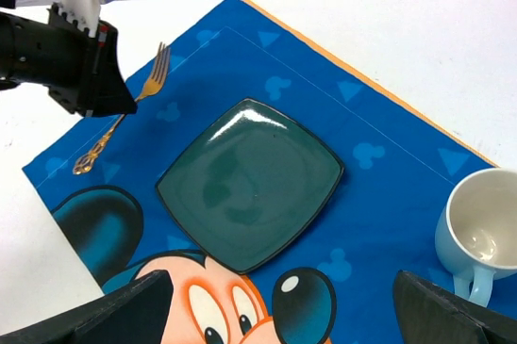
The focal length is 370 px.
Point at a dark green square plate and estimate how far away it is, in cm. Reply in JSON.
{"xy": [248, 186], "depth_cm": 43.5}
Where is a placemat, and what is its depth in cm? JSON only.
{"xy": [372, 231], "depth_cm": 39.8}
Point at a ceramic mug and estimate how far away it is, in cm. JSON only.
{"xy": [500, 223], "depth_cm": 34.4}
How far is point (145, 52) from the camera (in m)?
0.562
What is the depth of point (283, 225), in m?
0.409
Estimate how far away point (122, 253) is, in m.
0.452
